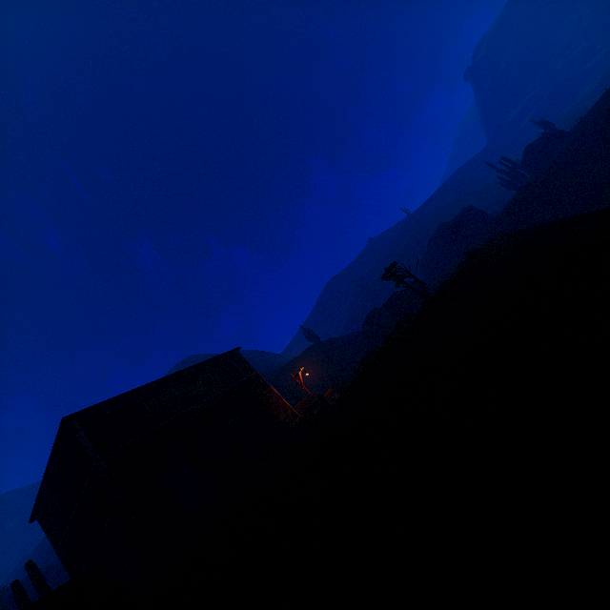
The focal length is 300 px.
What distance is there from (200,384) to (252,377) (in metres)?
3.56

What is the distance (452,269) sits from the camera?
32250mm

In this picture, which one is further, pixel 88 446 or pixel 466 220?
pixel 466 220

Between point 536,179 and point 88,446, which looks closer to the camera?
point 88,446

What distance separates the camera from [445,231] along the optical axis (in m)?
44.2

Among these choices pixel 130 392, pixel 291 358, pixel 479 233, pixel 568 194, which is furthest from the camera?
pixel 291 358

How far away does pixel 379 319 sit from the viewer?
3444cm

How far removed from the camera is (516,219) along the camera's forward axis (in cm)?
3036

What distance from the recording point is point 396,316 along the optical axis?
1284 inches

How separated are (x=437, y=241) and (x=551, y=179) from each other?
53.0 ft

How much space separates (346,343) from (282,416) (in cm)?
2438

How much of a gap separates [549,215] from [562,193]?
239 cm

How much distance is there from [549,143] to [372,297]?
40.7 m

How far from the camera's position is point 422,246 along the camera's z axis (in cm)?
6369

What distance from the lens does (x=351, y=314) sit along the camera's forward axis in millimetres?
77750

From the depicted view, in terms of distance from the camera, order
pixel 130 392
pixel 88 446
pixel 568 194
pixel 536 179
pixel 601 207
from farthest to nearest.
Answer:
pixel 536 179 > pixel 568 194 > pixel 601 207 > pixel 130 392 > pixel 88 446

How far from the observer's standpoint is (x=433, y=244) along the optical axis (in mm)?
45219

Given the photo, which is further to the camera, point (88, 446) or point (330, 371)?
point (330, 371)

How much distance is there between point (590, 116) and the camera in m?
31.9

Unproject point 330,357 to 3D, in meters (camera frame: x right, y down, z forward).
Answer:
(3.13, 6.56, 37.81)

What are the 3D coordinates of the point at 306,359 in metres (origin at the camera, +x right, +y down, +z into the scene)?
(0.18, 6.88, 38.31)

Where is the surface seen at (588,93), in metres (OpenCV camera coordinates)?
(62.58, -46.59, 67.31)

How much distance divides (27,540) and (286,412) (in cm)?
9393
